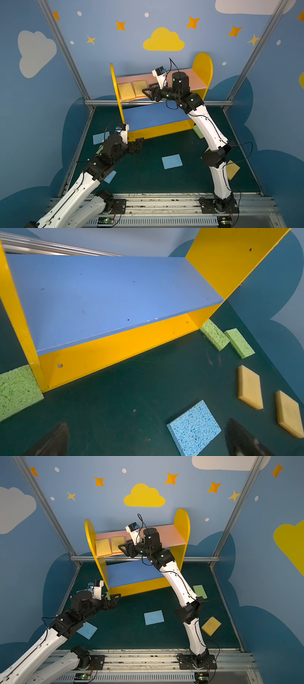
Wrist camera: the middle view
- To get the tool pointing straight at the blue sponge @ x=193, y=428, which way do I go and by how much?
- right 111 millimetres; down 246 millimetres
- How far past the fingertips, in the pointing direction, is the blue sponge @ x=193, y=428?
- about 166 millimetres
